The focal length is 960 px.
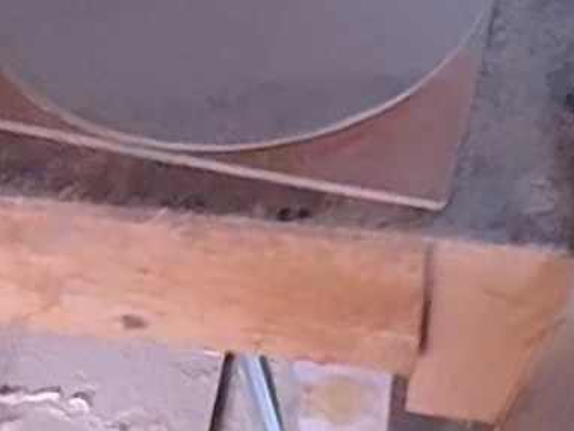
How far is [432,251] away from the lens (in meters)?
0.78

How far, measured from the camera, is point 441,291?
33.05 inches

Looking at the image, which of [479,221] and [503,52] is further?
[503,52]

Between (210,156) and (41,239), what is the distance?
0.18 meters

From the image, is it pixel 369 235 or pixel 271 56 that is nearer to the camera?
pixel 369 235

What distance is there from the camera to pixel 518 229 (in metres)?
0.76

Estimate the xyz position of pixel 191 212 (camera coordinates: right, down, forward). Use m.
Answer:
(-0.079, -0.003, 0.793)

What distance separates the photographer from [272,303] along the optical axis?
0.88 metres

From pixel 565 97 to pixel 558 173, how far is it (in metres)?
0.08

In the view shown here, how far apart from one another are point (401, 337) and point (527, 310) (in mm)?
127

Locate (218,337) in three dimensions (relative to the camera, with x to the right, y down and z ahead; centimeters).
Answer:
(-6.7, 12.0, 95.4)

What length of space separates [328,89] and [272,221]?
0.13 metres

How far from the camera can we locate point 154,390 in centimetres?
154.7

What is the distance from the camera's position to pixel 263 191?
2.541 feet

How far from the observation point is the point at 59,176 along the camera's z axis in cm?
83.1

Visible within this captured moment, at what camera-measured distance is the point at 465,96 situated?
82.1 cm

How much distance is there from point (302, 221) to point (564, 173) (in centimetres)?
21.7

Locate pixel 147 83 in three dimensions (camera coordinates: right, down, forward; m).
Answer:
(-0.126, -0.119, 0.862)

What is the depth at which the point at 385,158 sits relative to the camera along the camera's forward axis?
0.78m

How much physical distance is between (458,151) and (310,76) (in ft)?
0.49

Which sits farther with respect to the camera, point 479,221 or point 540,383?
point 540,383
